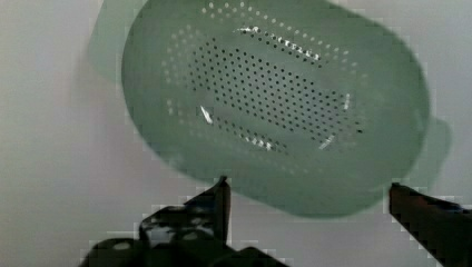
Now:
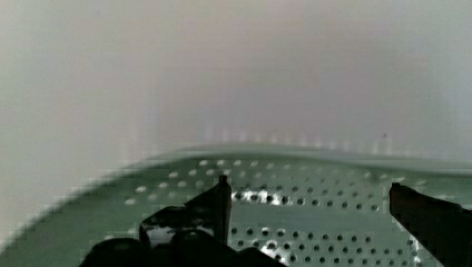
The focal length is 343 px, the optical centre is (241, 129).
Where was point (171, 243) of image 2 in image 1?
on the gripper
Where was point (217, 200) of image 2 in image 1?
on the gripper
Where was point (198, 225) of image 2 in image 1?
on the gripper
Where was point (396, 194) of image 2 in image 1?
on the gripper
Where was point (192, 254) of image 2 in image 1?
on the gripper
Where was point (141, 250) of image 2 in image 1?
on the gripper
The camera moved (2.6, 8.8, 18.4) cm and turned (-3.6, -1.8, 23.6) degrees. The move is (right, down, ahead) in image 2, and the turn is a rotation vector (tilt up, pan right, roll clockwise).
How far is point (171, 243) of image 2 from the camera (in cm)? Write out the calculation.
Match in image 1: it moves with the camera, so can't triangulate
Depth ≈ 10.7 cm
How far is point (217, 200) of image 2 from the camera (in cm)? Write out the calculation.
Match in image 1: it moves with the camera, so can't triangulate
Depth ≈ 13.1 cm
